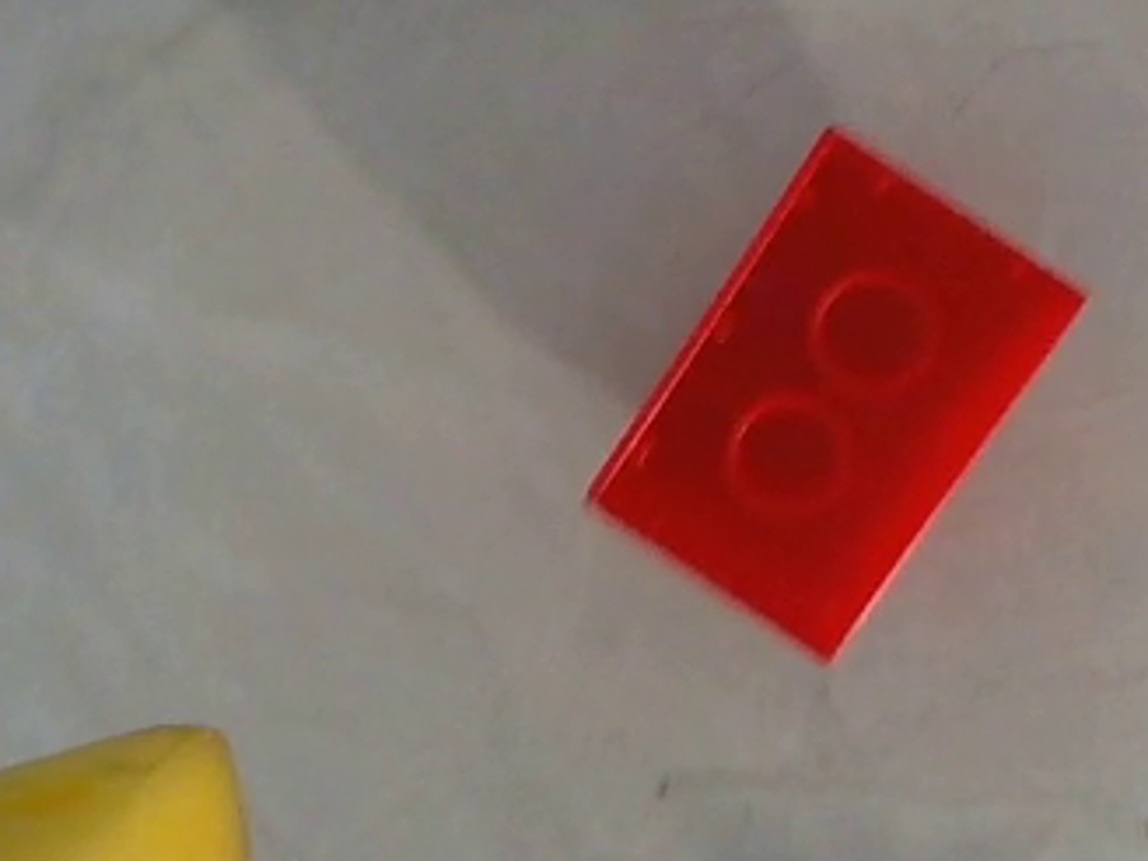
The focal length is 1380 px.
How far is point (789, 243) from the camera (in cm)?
14.2
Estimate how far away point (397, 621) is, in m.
0.17
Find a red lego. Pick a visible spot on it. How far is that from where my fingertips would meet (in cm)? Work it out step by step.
Where the fingertips would meet: at (751, 804), depth ≈ 9.3 cm
Red lego: at (880, 323), depth ≈ 14.2 cm
Ahead = object depth - fingertip depth = 14.2 - 9.3 = 4.9 cm
Right of the fingertips ≈ 1.4 cm
Down from the fingertips ≈ -3.1 cm
Total distance = √(ahead² + right² + down²) = √(4.9² + 1.4² + (-3.1)²) = 6.0 cm
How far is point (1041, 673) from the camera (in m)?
0.17
